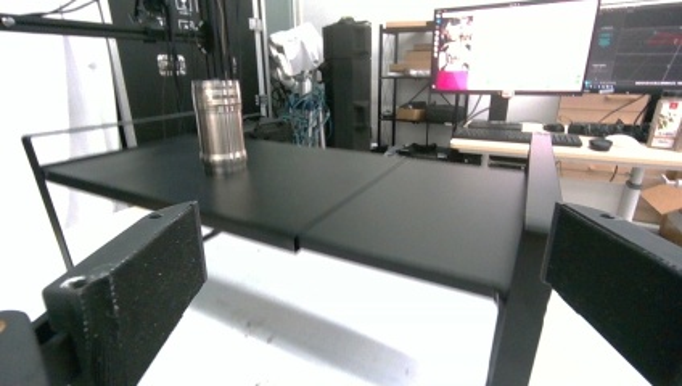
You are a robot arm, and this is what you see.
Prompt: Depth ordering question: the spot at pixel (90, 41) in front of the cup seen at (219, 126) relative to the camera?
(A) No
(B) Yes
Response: A

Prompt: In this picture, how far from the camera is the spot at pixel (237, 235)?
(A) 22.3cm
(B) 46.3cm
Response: A

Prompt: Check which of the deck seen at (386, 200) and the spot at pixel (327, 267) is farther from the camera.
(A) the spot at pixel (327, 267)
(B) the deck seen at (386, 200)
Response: A

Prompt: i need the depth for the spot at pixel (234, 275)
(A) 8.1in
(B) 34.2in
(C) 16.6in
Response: C

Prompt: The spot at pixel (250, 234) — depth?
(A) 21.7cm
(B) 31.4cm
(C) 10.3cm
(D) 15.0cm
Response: A

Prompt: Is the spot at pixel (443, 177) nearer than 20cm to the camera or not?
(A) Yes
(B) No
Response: B

